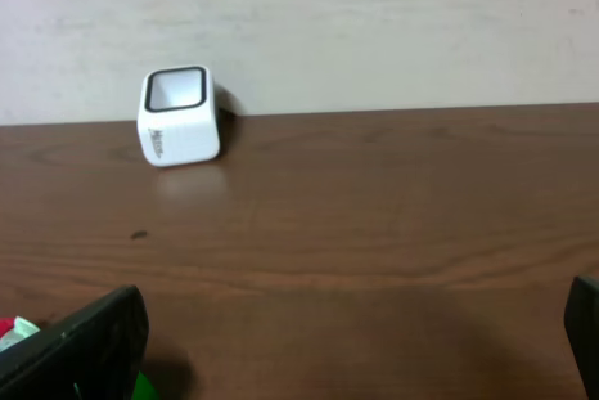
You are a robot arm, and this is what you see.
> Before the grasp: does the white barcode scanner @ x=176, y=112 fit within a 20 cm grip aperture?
Yes
